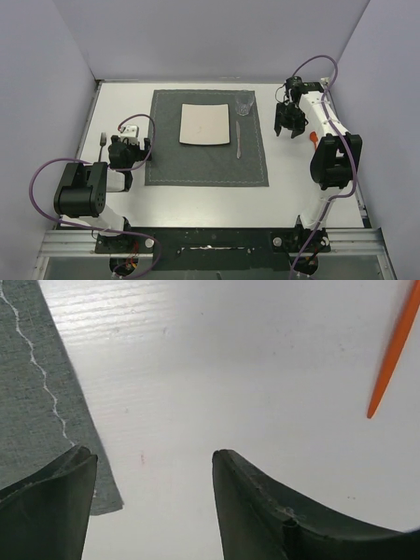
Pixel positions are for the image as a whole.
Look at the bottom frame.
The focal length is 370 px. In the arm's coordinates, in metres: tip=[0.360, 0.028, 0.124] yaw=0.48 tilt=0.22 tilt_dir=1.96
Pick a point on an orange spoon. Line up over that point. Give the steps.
Orange spoon: pixel (413, 296)
Spot straight below the gripper: (151, 333)
Offset right in the picture ≈ 0.158 m
Offset up in the picture ≈ 0.026 m
Picture right, in the arm's axes = (cos(yaw), sin(yaw)) = (cos(0.48), sin(0.48)) = (0.887, 0.462)
Picture up, in the arm's axes = (-sin(yaw), cos(yaw)) = (-0.462, 0.887)
Move = offset right * picture right + offset up * picture up = 0.158 * (0.887, 0.462) + 0.026 * (-0.462, 0.887) = (0.128, 0.096) m
New position = tip + move = (0.360, 0.028) + (0.128, 0.096) = (0.488, 0.124) m
Distance to move = sqrt(0.128^2 + 0.096^2) = 0.160 m
Lined up already (within 0.02 m)? 0.160 >= 0.02, so no
